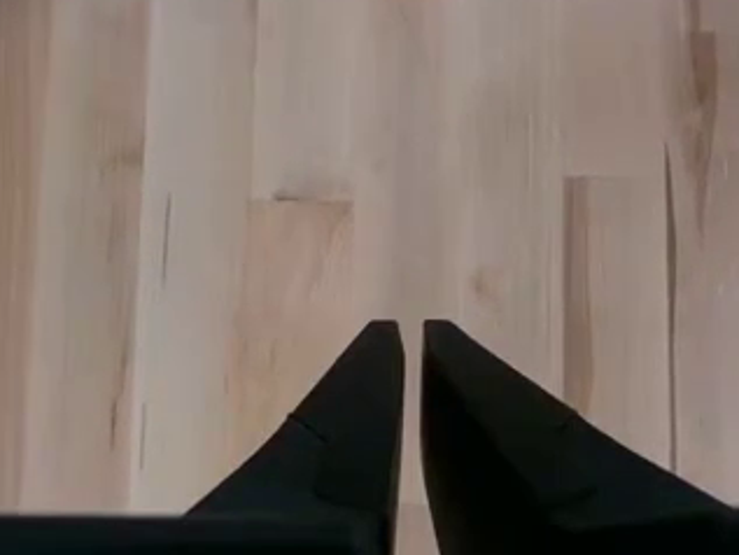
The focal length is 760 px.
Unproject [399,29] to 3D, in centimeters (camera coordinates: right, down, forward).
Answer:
(1.3, -10.7, 32.1)

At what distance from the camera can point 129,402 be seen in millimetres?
315

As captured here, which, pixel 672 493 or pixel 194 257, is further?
pixel 194 257

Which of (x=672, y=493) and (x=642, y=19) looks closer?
(x=672, y=493)

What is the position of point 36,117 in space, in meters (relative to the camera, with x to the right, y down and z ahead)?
(-0.143, -0.069, 0.317)

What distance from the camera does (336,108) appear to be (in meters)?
0.32

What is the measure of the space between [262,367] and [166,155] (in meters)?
0.10

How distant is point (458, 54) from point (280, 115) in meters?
0.08

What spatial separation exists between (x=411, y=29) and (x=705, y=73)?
0.13 meters

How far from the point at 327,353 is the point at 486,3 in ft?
0.54

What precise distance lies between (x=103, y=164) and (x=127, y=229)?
30 mm

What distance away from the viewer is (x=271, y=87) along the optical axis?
0.32 m

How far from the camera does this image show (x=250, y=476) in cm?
6.4

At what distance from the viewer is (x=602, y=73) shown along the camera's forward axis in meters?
0.32

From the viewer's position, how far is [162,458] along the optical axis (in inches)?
12.38

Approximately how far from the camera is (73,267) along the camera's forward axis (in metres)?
0.32

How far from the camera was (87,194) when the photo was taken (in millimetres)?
317

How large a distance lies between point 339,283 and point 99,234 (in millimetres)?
103

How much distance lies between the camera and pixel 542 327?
319mm

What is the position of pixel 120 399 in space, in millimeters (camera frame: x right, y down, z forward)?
(-104, 50, 315)
